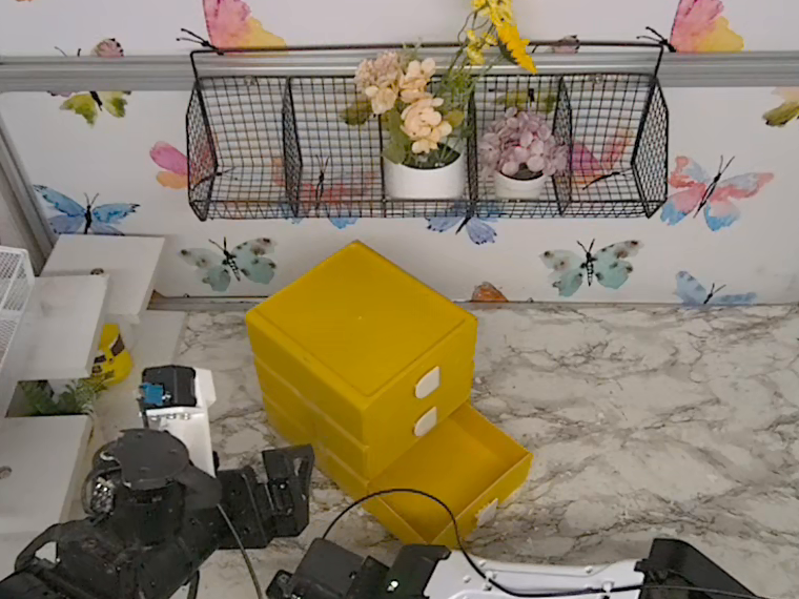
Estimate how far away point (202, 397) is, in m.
0.588
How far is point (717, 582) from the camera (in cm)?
53.3
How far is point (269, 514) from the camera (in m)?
0.605
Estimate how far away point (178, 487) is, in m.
0.482
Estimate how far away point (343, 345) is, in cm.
89.1
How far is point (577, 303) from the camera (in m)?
1.263
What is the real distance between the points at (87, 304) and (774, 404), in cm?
91.9
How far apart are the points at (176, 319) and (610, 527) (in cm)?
70.5
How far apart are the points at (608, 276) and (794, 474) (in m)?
0.396
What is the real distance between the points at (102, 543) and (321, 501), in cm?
56.2
